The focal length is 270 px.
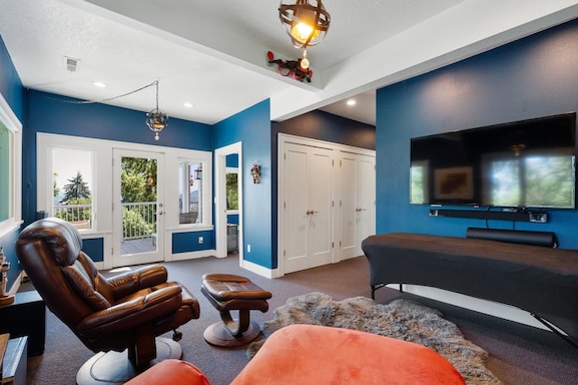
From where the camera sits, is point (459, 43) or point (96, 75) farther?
point (96, 75)

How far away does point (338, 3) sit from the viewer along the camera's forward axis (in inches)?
85.7

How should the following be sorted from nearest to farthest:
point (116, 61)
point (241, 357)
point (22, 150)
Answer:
point (241, 357) → point (116, 61) → point (22, 150)

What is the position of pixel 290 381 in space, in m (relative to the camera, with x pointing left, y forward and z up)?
(0.00, 1.08, -0.76)

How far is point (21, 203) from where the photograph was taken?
12.2 feet

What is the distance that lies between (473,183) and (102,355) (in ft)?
11.7

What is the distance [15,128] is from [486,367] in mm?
5366

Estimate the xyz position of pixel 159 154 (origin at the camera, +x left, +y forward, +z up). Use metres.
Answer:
(2.40, 5.00, 0.70)

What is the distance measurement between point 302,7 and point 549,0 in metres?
1.82

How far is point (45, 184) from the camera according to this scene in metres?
3.98

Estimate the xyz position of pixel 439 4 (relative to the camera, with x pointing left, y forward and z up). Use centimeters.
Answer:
(-121, 220, 152)

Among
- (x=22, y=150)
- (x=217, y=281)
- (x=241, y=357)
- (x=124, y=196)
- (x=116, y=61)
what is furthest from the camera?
(x=124, y=196)

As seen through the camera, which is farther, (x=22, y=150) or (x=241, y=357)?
(x=22, y=150)

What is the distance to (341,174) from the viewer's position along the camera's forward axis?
5.12 metres

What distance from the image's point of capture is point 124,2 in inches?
77.5

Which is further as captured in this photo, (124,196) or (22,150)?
(124,196)

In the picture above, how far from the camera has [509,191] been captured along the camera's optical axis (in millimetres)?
2450

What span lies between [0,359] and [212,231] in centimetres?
446

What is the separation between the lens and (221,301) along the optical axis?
215 centimetres

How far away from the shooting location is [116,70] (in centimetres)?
322

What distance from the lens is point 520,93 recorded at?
8.17 feet

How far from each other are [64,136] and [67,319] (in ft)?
12.0

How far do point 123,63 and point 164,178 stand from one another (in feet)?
7.77
